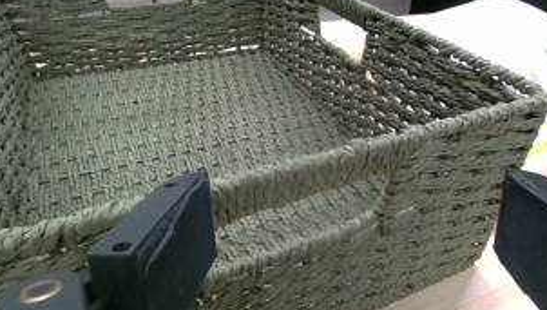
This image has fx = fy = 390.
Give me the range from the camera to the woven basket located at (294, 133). 34.9 centimetres
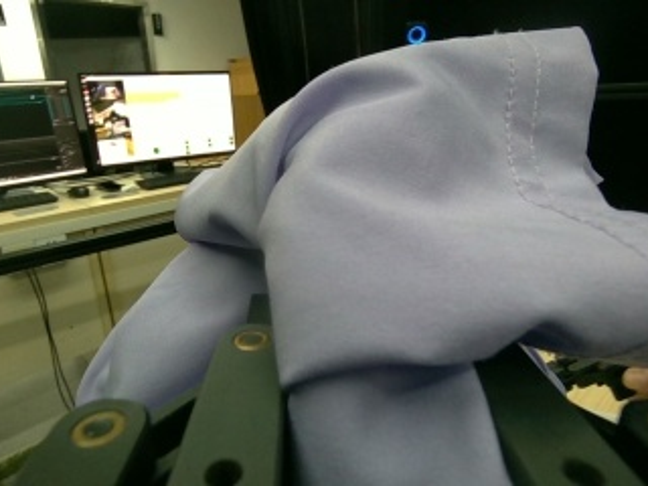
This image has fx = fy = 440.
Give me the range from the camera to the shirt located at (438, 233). 7.0 centimetres
